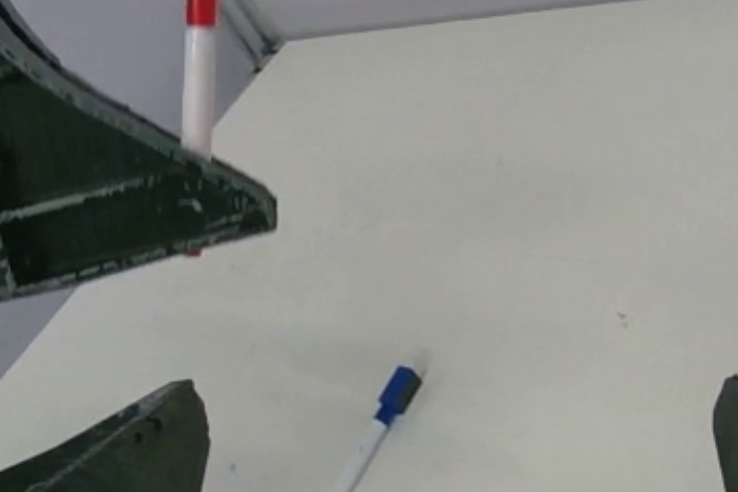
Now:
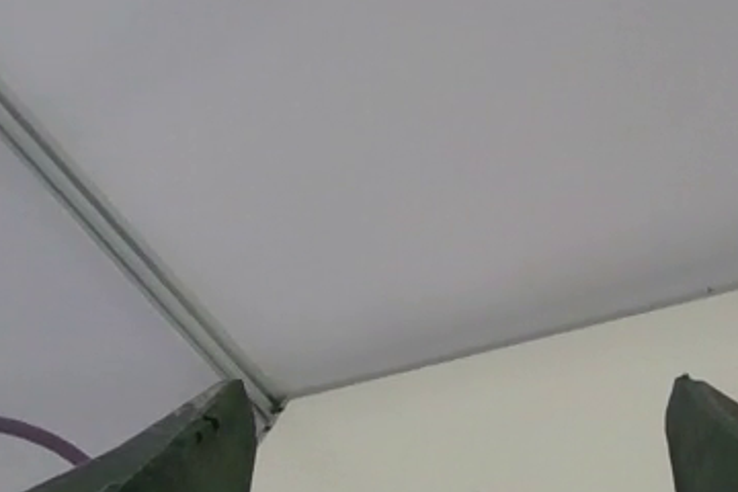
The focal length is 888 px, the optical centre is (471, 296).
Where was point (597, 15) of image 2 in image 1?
out of view
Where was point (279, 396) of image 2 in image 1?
[274, 37]
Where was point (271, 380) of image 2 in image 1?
[266, 17]
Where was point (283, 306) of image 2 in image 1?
out of view
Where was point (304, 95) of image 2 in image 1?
out of view
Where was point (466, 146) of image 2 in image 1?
out of view
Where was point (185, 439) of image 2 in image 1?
on the gripper
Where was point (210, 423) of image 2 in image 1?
on the gripper
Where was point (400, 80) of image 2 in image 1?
out of view
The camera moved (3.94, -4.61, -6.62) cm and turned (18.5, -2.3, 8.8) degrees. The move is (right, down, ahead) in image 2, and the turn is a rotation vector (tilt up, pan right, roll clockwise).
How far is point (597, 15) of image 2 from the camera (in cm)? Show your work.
Same point in image 1: out of view, so can't triangulate
Depth ≈ 60.5 cm
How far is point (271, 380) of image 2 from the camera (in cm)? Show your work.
Same point in image 1: (266, 17)
Lens distortion: small
Without the rotation = (266, 17) rotated by (-18.5, 2.3, -8.8) degrees = (294, 342)
Shift in y = 342 - 380 = -38 px
Pixels from centre = 342 - 296 = 46 px
Depth = (focal length × move down - pixels from centre × move ahead) / shift = (888 × (-4.61) - 46 × (-6.62)) / (-38) = (-4093.68 - (-304.52)) / (-38) = -3789.16 / (-38) = 99.7 cm
